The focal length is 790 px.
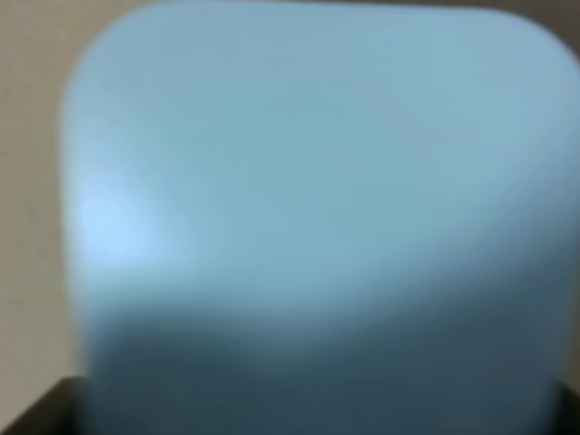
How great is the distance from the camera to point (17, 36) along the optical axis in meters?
0.130

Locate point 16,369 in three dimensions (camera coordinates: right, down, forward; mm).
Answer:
(-46, 26, 133)

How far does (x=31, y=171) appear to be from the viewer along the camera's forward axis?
13.1cm

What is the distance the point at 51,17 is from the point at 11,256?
40mm

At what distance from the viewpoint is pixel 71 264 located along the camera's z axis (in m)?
0.130

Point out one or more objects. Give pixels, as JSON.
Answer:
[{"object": "case", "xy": [325, 222]}]

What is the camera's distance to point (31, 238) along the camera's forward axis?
13.1cm

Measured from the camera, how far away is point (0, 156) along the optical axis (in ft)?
0.430

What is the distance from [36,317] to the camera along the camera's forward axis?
0.132m

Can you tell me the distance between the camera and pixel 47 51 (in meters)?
0.129

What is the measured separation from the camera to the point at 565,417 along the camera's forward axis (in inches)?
3.73

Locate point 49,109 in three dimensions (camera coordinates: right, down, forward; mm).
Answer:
(-40, -18, 130)
